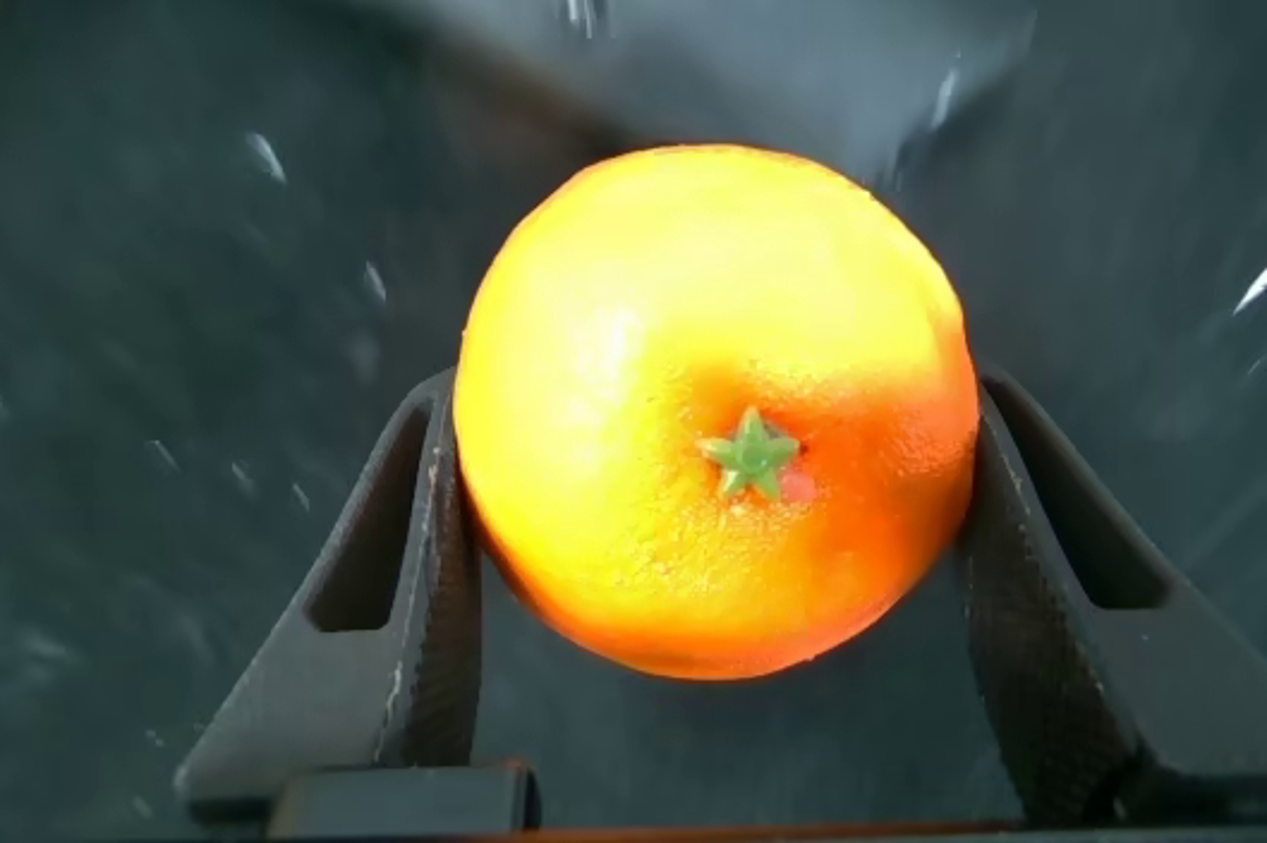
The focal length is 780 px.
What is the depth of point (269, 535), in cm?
17.6
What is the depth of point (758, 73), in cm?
19.1
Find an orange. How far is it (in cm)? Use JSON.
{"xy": [714, 403], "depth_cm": 8.2}
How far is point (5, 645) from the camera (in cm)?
16.9
